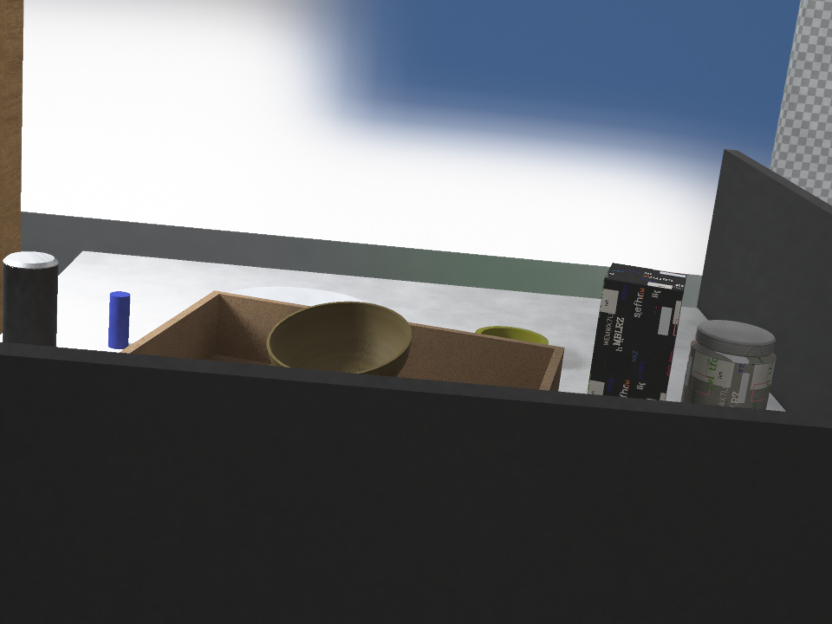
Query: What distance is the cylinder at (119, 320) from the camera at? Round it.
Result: 1.4 m
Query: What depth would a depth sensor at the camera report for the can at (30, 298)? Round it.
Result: 1.2 m
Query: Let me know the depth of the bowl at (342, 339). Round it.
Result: 1.3 m
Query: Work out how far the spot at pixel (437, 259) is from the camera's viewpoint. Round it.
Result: 5.6 m
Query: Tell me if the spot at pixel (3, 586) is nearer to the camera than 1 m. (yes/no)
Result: yes
